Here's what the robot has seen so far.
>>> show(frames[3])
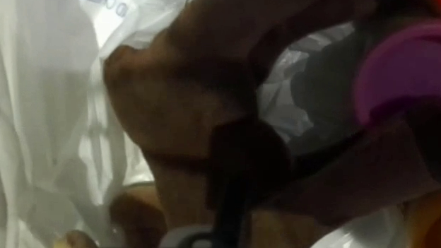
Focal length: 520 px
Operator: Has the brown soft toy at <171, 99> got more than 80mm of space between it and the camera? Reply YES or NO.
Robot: YES
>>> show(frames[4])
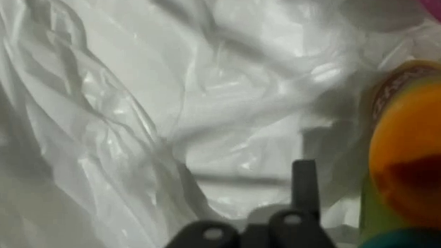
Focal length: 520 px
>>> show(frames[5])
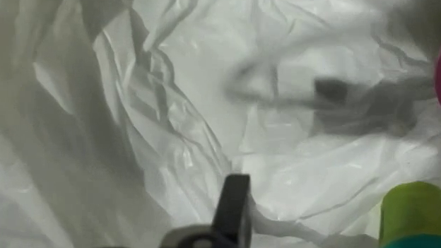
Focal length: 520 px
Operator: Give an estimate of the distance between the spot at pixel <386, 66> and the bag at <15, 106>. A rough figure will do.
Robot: I get 154mm.
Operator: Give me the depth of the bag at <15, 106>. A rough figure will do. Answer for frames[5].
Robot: The bag at <15, 106> sits about 202mm away.
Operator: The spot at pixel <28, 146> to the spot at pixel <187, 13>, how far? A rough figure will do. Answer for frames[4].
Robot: About 79mm apart.
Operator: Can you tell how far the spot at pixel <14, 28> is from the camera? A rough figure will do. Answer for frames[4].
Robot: The depth is 194mm.
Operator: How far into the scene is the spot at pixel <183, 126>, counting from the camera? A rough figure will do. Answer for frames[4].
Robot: Looks like 222mm.
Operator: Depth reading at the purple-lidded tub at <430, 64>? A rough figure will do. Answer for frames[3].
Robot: Its depth is about 172mm.
